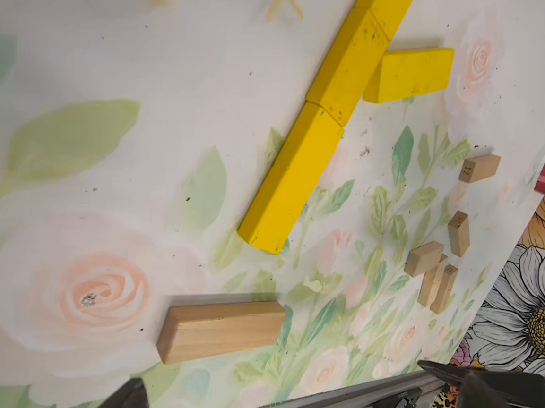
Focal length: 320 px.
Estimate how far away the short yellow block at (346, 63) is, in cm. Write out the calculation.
Physical span: about 3.1 cm
Edges: (327, 53), (370, 76)
Span in pixels = sqrt((370 - 327)^2 + (76 - 53)^2) = 49 px
Depth = focal length * physical span / span in pixels = 320 * 3.1 / 49 = 20.2 cm
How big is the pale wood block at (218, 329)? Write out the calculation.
Physical span: about 8.9 cm
Edges: (159, 336), (282, 323)
Span in pixels = sqrt((282 - 159)^2 + (336 - 323)^2) = 124 px
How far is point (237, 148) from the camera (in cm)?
18.1
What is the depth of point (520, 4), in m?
0.325
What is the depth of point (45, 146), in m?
0.126
